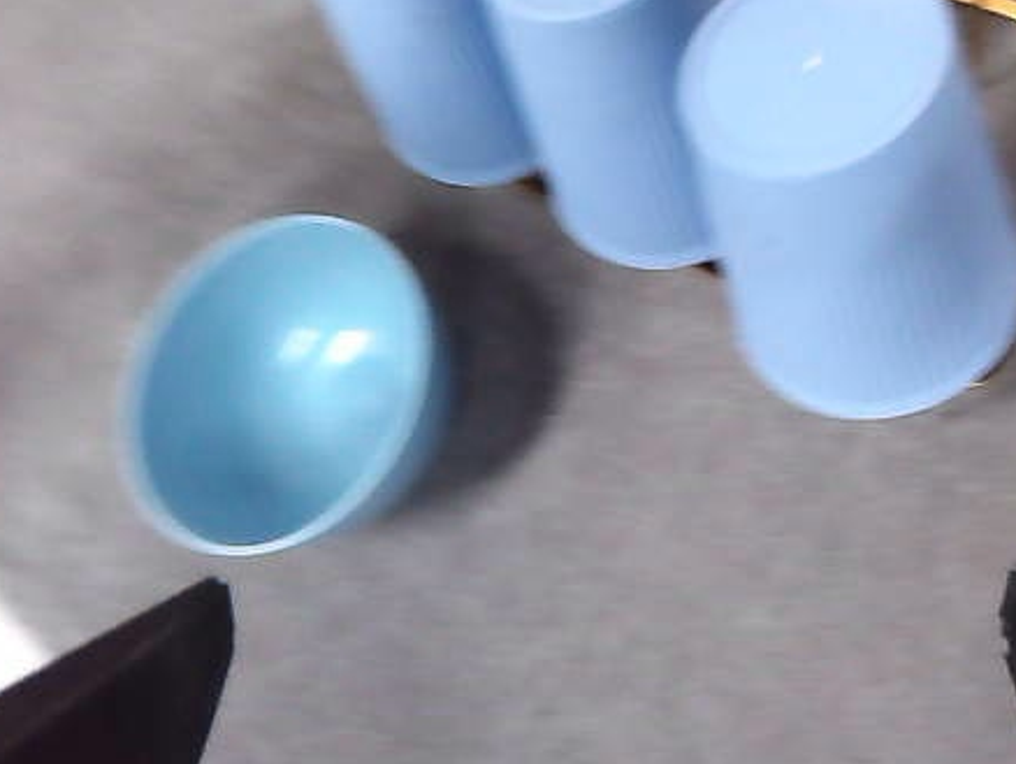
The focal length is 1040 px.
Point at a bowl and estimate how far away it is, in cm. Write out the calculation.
Position in the image: (279, 384)
Edges: (123, 436), (440, 330)
Size in the image = √((440 - 123)² + (436 - 330)²) = 334 px
Actual size ≈ 12.0 cm
Depth = focal length × actual size / size in the image = 1040 × 12.0 / 334 = 37.4 cm
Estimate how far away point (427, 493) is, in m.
0.39
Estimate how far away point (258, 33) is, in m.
0.49
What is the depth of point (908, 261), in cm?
23.5
